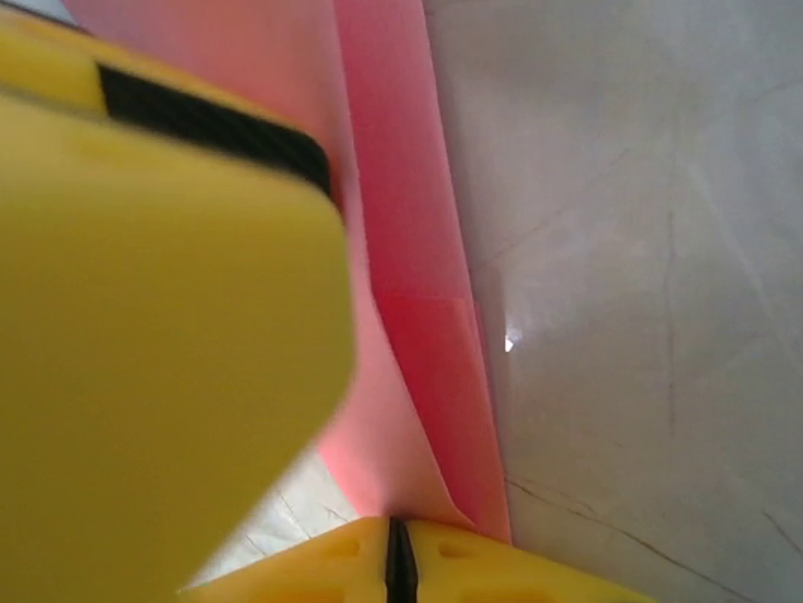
Q1. Quick one: gripper-relative move to the pink paper sheet at 248,27, all three components?
A1. I'd say 21 millimetres left, 73 millimetres up and 20 millimetres forward.

